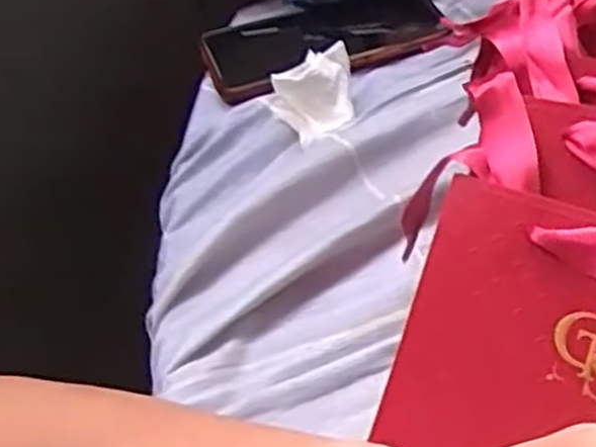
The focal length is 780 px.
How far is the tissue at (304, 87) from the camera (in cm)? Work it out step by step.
Endpoints: (269, 109), (349, 56)
Real size ≈ 5.7 cm
Apparent size = √((349 − 269)² + (109 − 56)²) = 96 px
Distance from the camera = focal length × real size / apparent size = 780 × 5.7 / 96 = 46.3 cm
